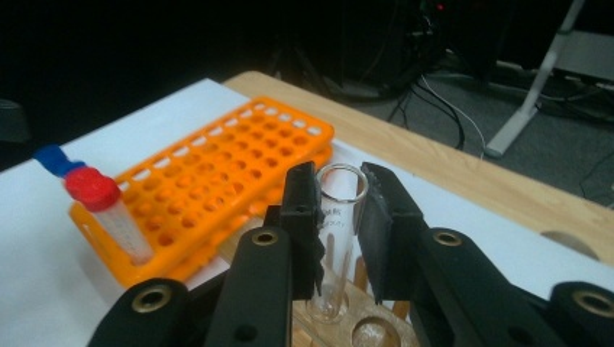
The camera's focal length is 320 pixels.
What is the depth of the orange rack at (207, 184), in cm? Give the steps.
Actual size: about 24.0 cm
Edge pixels: (101, 259), (320, 121)
Size in pixels = sqrt((320 - 101)^2 + (259 - 121)^2) = 259 px
Distance = focal length * actual size / size in pixels = 320 * 24.0 / 259 = 29.7 cm
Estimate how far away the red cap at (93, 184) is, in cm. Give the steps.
Actual size: about 1.9 cm
Edge pixels: (80, 202), (102, 174)
Size in pixels = sqrt((102 - 80)^2 + (202 - 174)^2) = 36 px
Distance = focal length * actual size / size in pixels = 320 * 1.9 / 36 = 16.9 cm
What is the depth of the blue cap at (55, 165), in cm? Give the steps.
Actual size: about 1.6 cm
Edge pixels: (51, 173), (63, 153)
Size in pixels = sqrt((63 - 51)^2 + (173 - 153)^2) = 23 px
Distance = focal length * actual size / size in pixels = 320 * 1.6 / 23 = 22.3 cm
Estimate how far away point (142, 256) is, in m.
0.227
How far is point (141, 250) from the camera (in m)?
0.224
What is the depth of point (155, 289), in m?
0.057
